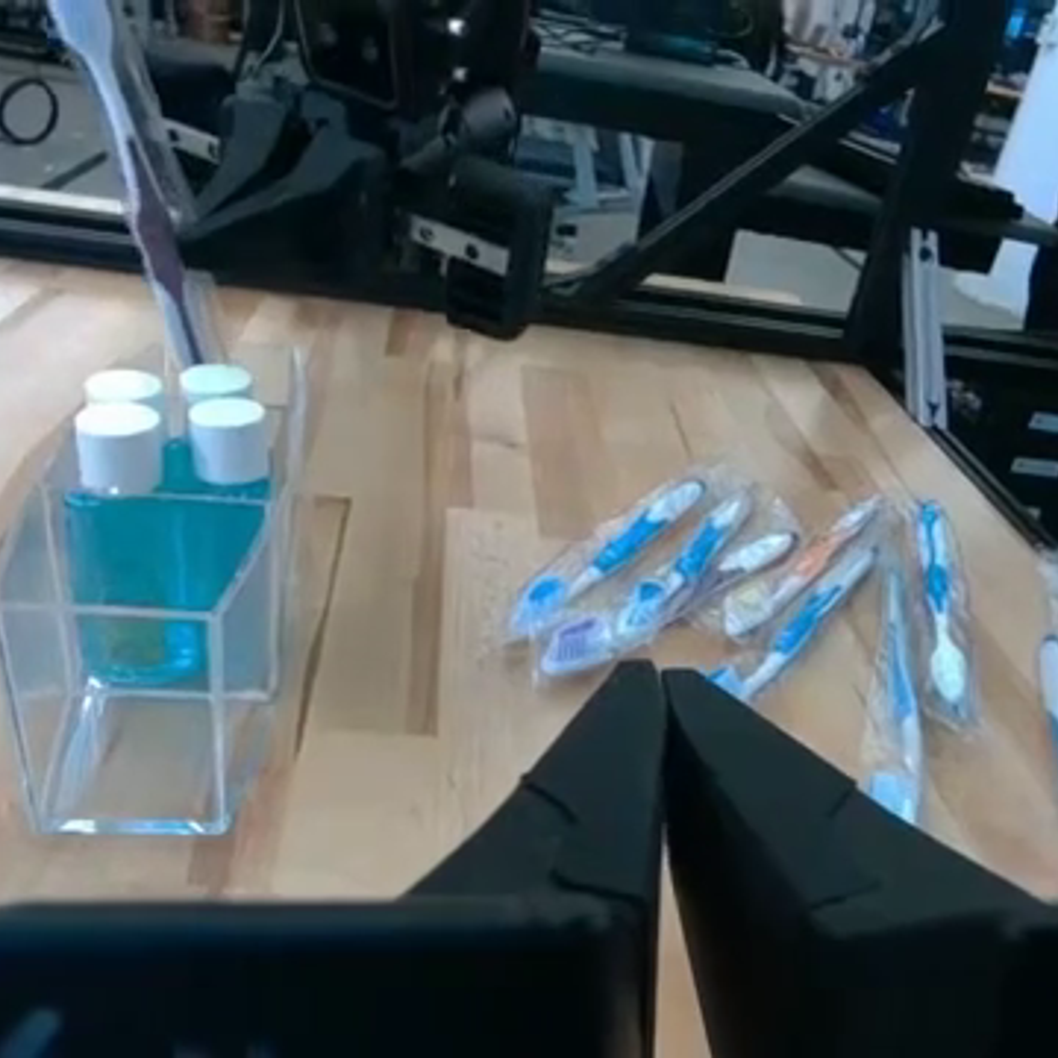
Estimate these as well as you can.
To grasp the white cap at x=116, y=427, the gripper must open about 21 millimeters.
